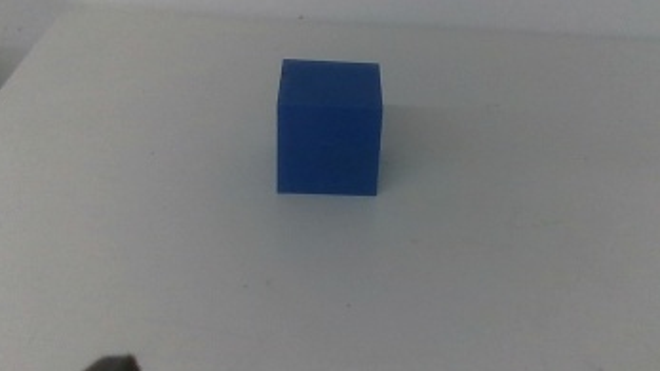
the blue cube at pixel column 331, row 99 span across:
5.0 cm
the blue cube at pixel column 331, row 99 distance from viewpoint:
41.4 cm
